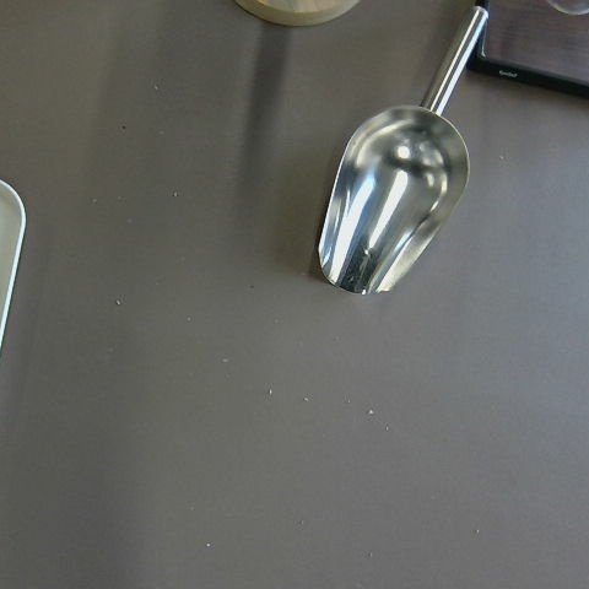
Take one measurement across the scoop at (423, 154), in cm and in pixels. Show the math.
Physical size ≈ 9.4 cm
Edges: (367, 121), (466, 181)
Size in pixels = √((466 − 367)² + (181 − 121)²) = 116 px
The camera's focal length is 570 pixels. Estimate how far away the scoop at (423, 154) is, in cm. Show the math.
Distance from the camera = focal length × physical size / size in pixels = 570 × 9.4 / 116 = 46.2 cm
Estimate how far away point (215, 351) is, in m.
0.447
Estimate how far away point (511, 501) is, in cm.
44.6
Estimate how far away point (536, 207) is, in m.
0.485
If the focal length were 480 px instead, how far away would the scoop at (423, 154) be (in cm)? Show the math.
Distance from the camera = focal length × physical size / size in pixels = 480 × 9.4 / 116 = 38.9 cm
